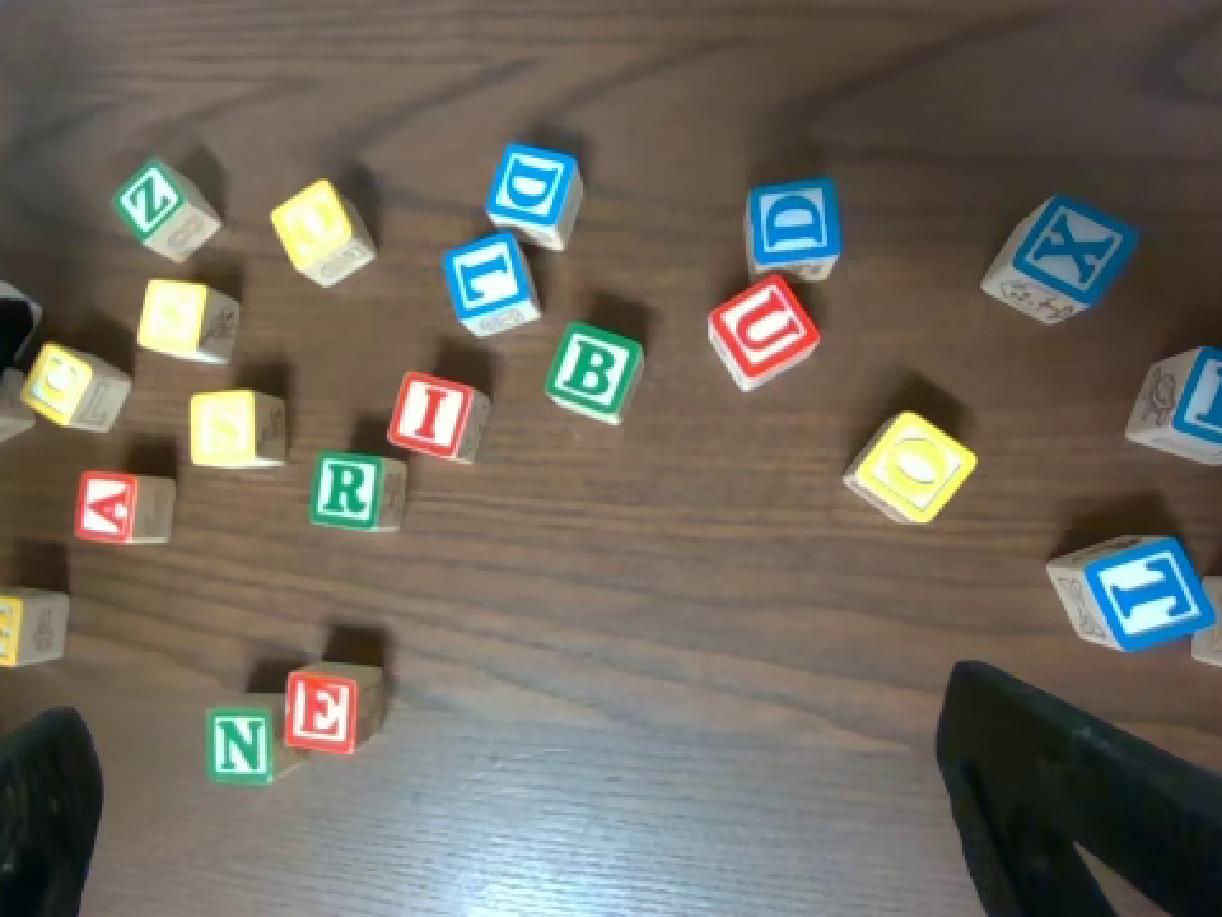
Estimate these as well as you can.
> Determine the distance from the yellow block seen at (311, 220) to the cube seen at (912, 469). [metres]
0.255
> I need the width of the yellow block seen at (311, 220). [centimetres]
3.1
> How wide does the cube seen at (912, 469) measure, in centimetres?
3.2
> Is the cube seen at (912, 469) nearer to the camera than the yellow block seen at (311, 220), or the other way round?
cube
